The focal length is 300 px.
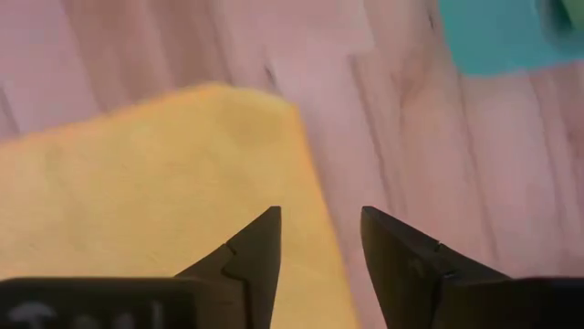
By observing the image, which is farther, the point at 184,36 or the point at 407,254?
the point at 184,36

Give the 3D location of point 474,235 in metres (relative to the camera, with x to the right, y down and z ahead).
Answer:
(0.132, 0.051, 0.214)

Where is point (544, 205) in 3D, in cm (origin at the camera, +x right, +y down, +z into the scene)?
(19.0, 3.0, 22.2)

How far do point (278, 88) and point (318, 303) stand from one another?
143 mm

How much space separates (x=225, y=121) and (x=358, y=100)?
8.7cm

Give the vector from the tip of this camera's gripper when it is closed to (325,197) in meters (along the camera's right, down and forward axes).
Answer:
(0.011, 0.003, 0.086)

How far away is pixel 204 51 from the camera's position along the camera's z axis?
0.179 metres

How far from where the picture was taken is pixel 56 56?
16.7cm

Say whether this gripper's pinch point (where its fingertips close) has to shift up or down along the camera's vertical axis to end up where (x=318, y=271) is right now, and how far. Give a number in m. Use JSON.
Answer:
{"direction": "down", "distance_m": 0.052}

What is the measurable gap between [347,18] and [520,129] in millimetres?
151

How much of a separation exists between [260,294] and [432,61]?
0.197 metres

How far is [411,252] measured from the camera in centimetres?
7.0

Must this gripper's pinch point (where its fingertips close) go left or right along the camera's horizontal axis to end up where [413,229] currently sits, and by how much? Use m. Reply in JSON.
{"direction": "right", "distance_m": 0.024}

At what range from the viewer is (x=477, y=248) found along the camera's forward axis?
0.215 meters

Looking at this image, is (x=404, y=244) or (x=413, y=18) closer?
(x=404, y=244)

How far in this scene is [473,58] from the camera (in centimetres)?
19.2

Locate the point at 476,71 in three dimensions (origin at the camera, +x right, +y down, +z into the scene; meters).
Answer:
(0.122, -0.062, 0.195)

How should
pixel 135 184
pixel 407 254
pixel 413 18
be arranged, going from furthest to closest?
pixel 413 18 → pixel 135 184 → pixel 407 254

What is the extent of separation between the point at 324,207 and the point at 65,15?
0.622 ft

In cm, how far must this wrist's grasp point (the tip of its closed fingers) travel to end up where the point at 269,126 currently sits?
9.3

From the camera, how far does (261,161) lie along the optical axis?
0.615 ft

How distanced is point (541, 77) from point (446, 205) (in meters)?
0.119

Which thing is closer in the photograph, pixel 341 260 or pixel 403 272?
pixel 403 272

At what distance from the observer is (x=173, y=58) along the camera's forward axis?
17.6 cm

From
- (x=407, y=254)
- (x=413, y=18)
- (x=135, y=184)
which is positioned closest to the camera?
(x=407, y=254)

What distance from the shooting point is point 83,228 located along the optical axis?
0.173 metres

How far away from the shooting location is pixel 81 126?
0.170 metres
